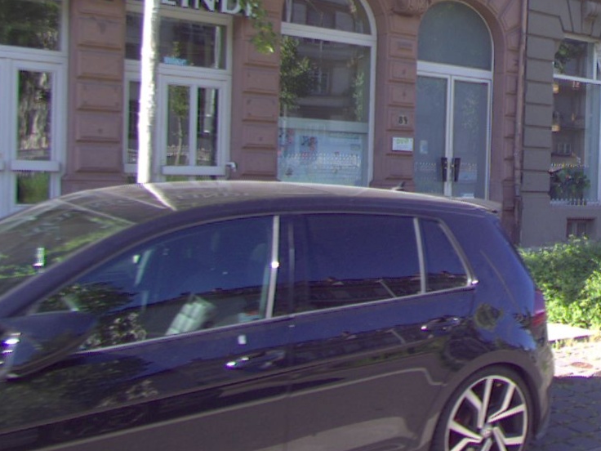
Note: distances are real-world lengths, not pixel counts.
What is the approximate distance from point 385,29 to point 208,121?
119 inches

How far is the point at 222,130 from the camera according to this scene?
11.7m

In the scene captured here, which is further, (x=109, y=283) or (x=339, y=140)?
(x=339, y=140)

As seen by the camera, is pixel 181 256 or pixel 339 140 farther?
pixel 339 140

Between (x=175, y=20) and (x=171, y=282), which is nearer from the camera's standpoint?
(x=171, y=282)

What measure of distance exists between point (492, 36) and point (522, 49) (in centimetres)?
58

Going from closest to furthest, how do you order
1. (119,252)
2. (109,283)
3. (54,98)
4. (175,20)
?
(119,252)
(109,283)
(54,98)
(175,20)

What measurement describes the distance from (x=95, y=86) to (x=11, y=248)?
24.3 feet

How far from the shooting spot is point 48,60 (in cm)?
1066

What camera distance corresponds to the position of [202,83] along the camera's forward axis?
11.5 metres

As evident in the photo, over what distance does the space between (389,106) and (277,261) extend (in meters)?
9.38

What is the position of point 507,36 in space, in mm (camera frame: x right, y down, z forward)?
(3522, -3131, 13481)

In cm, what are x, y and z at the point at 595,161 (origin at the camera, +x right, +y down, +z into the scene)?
(581, -121, 1534)

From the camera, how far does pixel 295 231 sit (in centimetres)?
344

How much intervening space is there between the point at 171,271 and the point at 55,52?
686 centimetres

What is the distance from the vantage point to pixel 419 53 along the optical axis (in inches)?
518

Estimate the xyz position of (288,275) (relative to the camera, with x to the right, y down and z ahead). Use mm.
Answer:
(-38, 196, 3410)

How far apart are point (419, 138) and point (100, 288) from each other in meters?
9.31

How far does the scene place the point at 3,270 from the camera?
3148mm

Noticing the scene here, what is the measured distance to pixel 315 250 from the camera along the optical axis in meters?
3.43

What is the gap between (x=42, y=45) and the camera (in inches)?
416

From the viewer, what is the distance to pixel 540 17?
539 inches

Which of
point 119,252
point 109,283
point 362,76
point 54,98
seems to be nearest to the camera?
point 119,252
